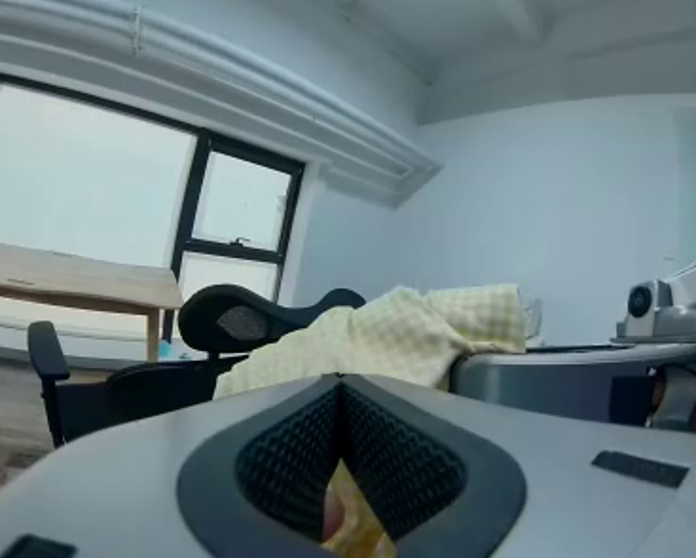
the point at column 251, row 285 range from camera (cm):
249
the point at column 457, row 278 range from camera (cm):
252
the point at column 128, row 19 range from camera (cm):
84
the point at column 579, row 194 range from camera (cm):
177
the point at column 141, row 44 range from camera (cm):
106
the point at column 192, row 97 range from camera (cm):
162
